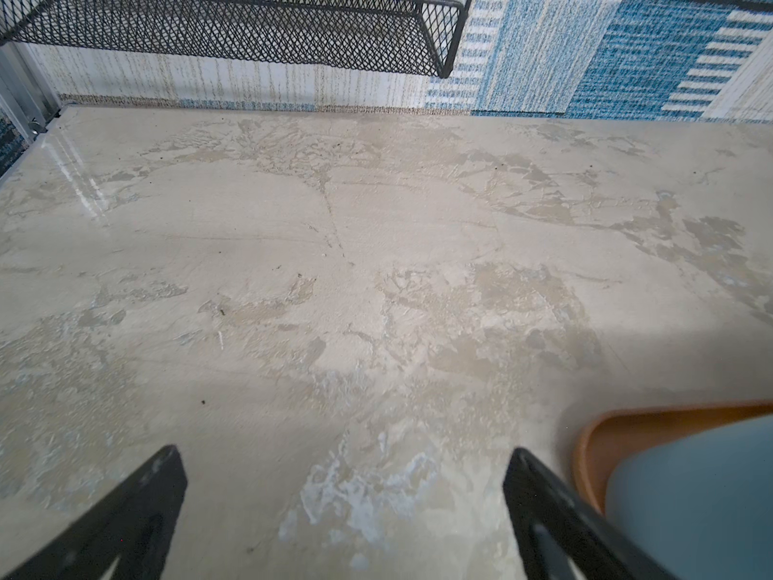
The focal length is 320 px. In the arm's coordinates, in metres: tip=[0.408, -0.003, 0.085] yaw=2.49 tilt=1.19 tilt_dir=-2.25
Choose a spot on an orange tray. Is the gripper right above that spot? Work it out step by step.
Orange tray: pixel (628, 431)
Going straight down, the gripper lands at: (336, 510)
Offset right in the picture ≈ 0.156 m
Offset up in the picture ≈ 0.032 m
Picture right, in the arm's axes = (cos(yaw), sin(yaw)) = (cos(2.49), sin(2.49)) = (-0.795, 0.606)
Picture up, in the arm's axes = (-sin(yaw), cos(yaw)) = (-0.606, -0.795)
Move = offset right × picture right + offset up × picture up = 0.156 × (-0.795, 0.606) + 0.032 × (-0.606, -0.795) = (-0.143, 0.069) m
Goal = tip + move = (0.408, -0.003) + (-0.143, 0.069) = (0.265, 0.066) m
Length of the move = √((-0.143)² + 0.069²) = 0.159 m
Lined up (within 0.02 m)? 0.159 ≥ 0.02, so no
